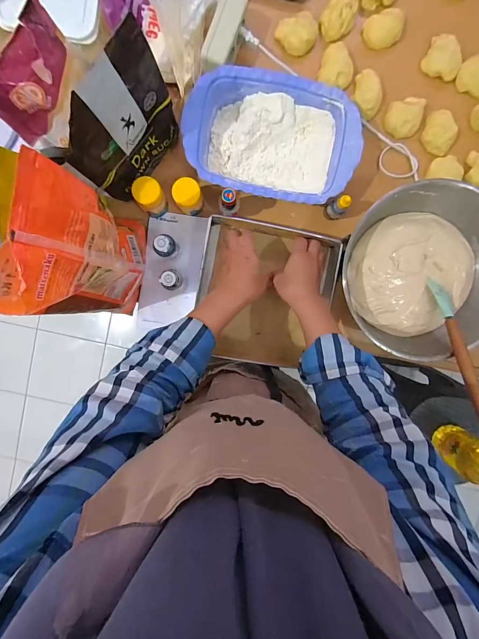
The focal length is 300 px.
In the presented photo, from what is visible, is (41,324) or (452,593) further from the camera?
(41,324)

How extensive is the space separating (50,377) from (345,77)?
1517mm

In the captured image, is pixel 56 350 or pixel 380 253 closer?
pixel 380 253

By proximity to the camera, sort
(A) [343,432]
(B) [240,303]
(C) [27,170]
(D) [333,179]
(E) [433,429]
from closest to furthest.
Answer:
(C) [27,170], (A) [343,432], (B) [240,303], (D) [333,179], (E) [433,429]

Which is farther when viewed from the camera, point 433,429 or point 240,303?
point 433,429

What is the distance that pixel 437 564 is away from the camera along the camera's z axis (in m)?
0.20

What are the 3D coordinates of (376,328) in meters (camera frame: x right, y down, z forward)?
(0.231, 0.015, 0.505)

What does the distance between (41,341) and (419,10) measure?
1.56 m

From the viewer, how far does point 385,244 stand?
492 millimetres

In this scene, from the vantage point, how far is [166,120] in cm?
46.5

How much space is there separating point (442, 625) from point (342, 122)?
57.0 centimetres

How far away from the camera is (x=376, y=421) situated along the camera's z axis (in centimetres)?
32.9

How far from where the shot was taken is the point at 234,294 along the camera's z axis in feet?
1.37

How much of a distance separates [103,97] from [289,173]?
11.41 inches

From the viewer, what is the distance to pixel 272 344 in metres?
0.54

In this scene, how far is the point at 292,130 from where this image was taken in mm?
501

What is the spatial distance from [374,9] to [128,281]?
0.61m

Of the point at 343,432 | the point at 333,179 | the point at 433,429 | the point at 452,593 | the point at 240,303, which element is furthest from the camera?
the point at 433,429

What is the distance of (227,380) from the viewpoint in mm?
489

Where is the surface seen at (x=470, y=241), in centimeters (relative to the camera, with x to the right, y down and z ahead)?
(38.0, -12.8, 49.3)

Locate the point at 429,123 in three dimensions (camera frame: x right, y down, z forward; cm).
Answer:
(32.5, -33.4, 51.1)

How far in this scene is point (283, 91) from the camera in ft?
1.54

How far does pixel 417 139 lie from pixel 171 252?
1.545ft
